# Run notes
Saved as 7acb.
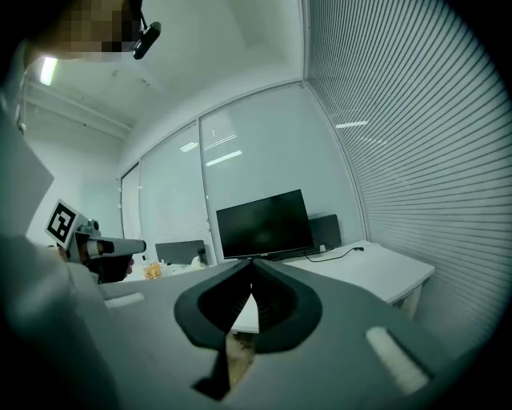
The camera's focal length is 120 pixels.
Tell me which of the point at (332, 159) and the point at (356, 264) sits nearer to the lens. point at (356, 264)
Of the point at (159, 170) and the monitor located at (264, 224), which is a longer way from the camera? point at (159, 170)
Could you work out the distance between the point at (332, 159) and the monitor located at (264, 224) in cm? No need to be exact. 69
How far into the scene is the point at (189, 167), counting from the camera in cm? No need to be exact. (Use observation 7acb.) 108
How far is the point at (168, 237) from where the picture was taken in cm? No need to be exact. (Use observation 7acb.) 111
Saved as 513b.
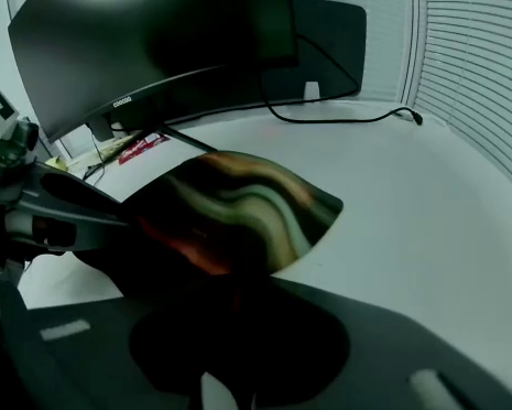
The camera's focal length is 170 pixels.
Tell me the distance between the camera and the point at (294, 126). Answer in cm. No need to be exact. 28
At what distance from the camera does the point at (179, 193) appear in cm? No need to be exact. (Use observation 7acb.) 110
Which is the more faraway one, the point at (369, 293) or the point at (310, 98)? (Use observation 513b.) point at (310, 98)
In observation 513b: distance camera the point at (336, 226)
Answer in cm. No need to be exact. 15
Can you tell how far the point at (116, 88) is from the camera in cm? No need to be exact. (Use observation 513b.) 19
